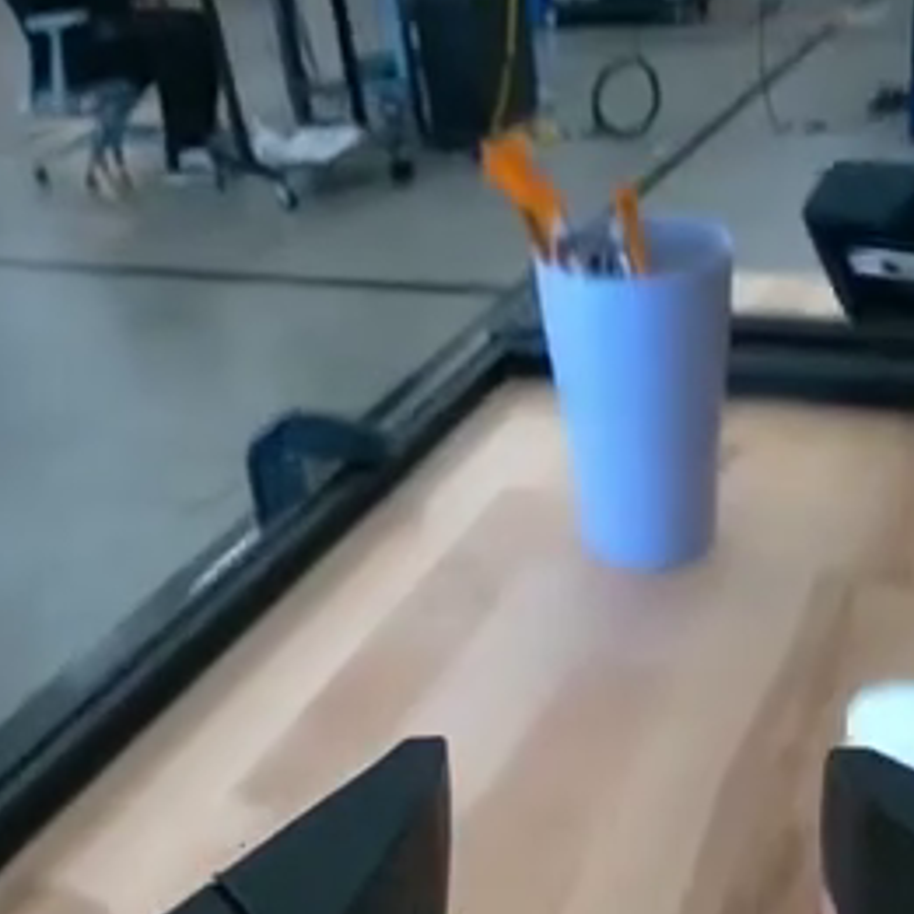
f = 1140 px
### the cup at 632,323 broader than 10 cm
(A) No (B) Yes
A

